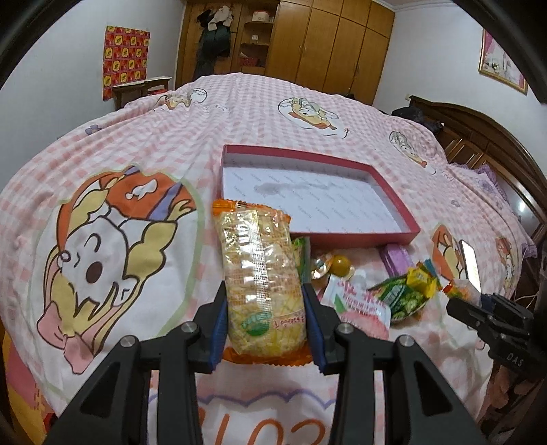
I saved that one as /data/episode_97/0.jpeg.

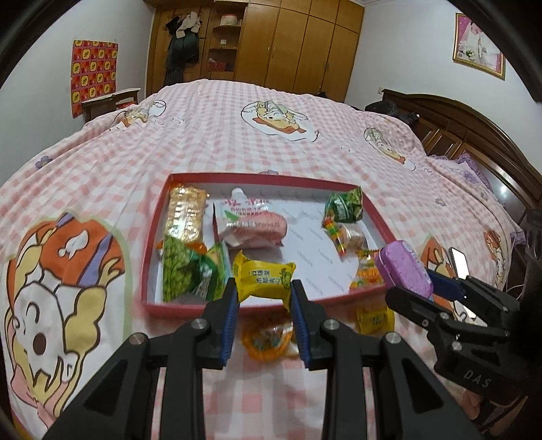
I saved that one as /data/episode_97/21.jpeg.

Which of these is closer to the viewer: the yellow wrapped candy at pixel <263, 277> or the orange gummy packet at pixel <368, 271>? The yellow wrapped candy.
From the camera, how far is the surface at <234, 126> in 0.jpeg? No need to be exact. 450 mm.
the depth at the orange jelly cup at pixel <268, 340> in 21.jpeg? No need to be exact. 148 mm.
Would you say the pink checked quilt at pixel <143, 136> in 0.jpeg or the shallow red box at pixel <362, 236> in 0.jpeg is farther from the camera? The pink checked quilt.
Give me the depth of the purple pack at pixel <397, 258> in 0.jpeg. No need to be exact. 233 mm.
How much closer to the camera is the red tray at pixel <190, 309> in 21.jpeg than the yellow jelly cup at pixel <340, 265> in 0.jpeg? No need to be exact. 74 mm.
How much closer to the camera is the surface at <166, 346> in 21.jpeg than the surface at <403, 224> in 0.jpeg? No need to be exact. 217 mm.
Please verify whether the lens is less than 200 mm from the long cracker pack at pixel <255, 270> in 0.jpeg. Yes.
